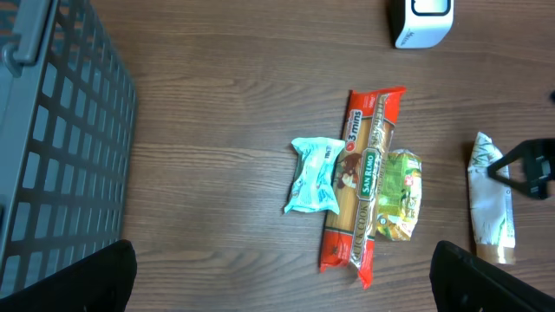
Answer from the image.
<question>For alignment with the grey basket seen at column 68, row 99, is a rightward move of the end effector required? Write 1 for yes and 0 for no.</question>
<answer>0</answer>
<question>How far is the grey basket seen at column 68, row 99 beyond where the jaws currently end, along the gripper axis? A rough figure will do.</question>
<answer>7 inches.</answer>
